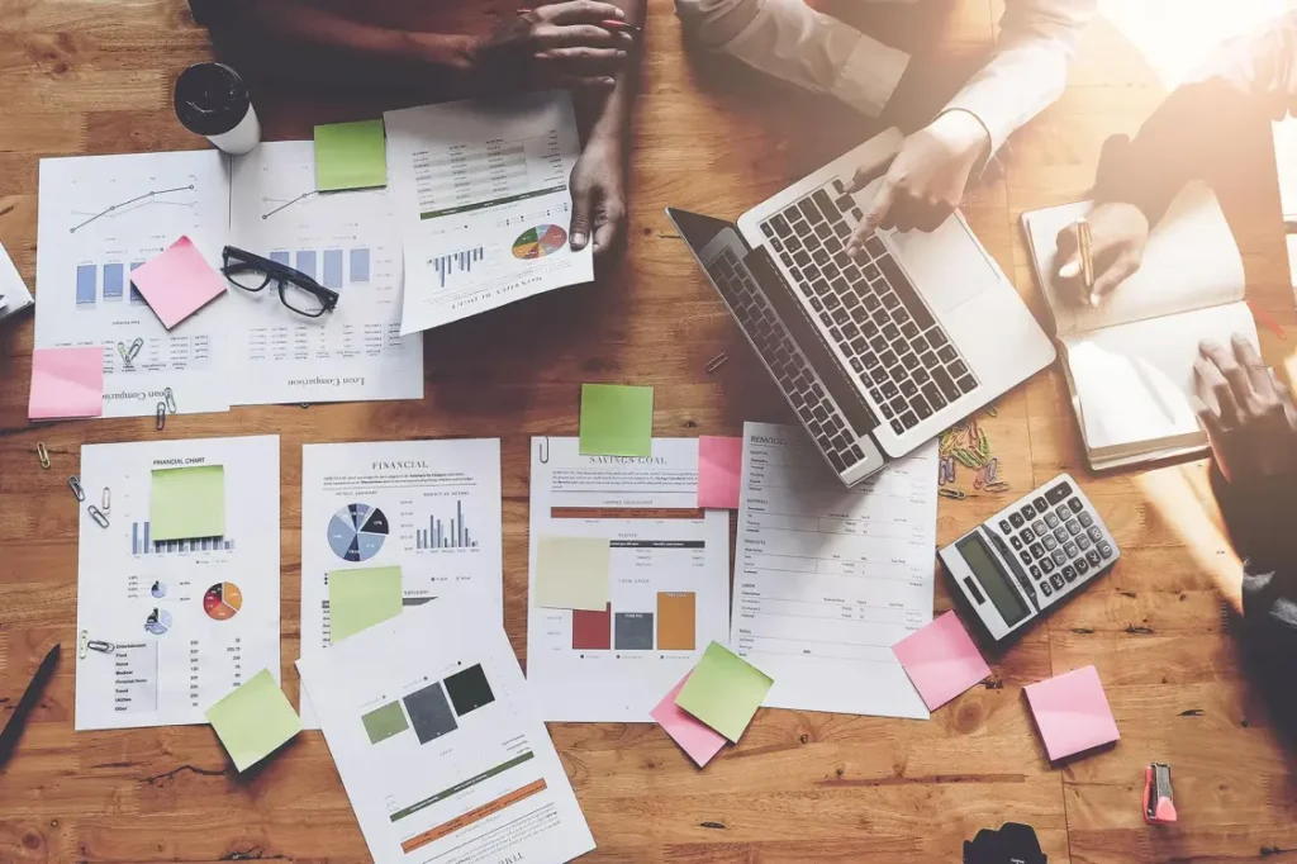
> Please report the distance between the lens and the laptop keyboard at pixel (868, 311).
1.29 meters.
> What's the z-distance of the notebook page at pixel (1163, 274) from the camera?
1.33 meters.
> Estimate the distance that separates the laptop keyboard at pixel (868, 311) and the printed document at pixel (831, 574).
0.28 meters.
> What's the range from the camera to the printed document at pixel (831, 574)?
1.32 meters.
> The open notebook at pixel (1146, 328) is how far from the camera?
1.32 meters.
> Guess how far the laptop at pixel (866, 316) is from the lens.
1.29 meters.
